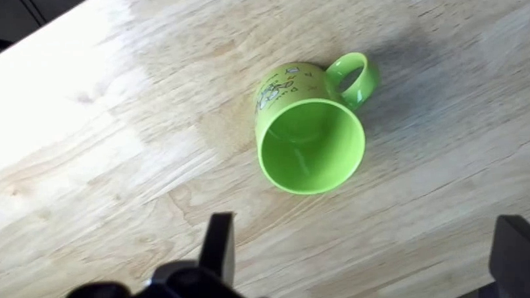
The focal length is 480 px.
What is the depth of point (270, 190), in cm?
50.9
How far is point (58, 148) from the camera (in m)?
0.463
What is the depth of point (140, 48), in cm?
42.3
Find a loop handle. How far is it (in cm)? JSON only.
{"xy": [370, 75], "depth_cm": 37.6}
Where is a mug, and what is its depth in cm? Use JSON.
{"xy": [306, 125], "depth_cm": 46.5}
